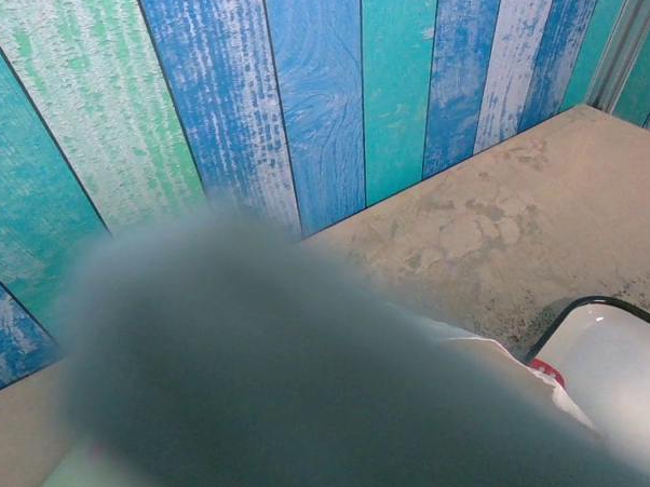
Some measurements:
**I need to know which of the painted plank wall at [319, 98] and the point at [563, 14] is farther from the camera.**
point at [563, 14]

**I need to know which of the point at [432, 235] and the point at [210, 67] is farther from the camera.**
point at [432, 235]

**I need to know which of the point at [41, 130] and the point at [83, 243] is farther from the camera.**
point at [83, 243]

